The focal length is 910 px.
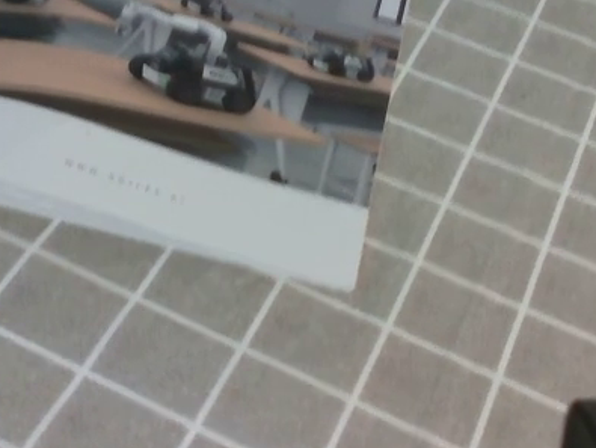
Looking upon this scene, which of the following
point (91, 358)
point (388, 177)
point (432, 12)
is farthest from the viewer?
point (432, 12)

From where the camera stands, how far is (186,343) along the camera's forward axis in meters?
0.36

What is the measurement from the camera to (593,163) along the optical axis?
18.13 inches

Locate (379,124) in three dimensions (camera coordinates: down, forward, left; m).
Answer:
(-0.049, 0.451, -0.040)

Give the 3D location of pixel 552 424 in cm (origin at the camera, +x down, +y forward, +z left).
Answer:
(7.9, 36.8, -10.1)

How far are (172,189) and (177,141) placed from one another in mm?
27

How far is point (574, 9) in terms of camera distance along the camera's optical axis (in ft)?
1.75

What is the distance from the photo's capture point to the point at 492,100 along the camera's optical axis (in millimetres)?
476

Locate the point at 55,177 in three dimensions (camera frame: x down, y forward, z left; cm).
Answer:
(-2.0, 38.4, 10.3)

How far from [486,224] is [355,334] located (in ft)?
0.30

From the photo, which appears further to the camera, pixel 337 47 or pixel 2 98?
pixel 337 47

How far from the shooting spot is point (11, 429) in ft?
1.08

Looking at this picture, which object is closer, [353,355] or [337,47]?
[353,355]

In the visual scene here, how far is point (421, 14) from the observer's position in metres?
0.51

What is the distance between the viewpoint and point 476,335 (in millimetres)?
387

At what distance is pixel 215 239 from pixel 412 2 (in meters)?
0.21

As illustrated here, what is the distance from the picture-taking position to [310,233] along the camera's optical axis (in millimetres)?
400

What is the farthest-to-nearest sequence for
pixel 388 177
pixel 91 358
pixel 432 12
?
pixel 432 12, pixel 388 177, pixel 91 358

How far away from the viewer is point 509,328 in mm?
393

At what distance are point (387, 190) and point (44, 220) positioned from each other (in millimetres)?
155

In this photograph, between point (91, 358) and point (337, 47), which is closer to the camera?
point (91, 358)

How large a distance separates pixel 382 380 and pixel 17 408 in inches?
5.53

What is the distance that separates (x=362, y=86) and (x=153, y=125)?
0.11 m
